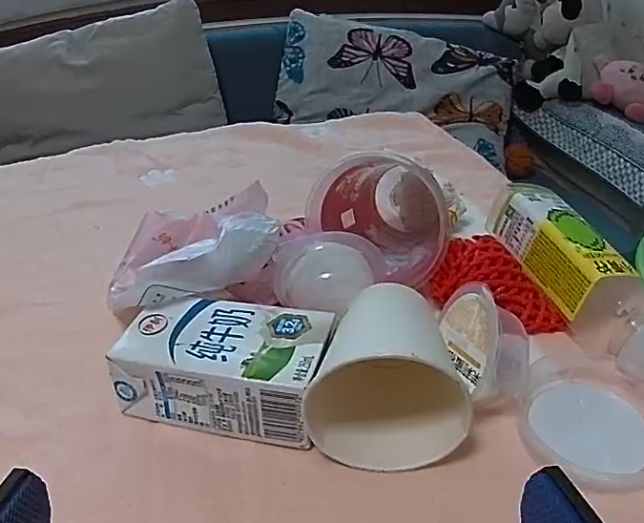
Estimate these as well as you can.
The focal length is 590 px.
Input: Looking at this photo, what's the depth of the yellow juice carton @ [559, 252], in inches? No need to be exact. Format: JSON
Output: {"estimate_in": 14}
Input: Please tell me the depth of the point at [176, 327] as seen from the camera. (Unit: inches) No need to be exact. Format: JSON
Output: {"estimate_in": 12}
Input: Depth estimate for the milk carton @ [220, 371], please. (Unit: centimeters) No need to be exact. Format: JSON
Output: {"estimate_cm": 27}
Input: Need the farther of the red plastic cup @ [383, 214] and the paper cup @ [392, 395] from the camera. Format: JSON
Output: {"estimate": "red plastic cup"}
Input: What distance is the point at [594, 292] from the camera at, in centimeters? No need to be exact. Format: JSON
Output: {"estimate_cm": 33}
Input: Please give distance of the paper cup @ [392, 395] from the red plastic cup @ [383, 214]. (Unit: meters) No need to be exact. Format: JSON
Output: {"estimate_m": 0.15}
